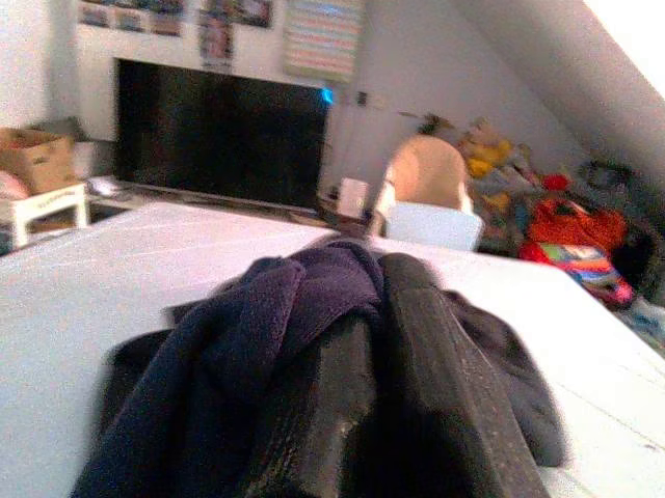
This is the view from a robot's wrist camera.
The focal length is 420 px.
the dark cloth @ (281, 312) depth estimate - 6.8cm
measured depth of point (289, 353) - 6.6cm
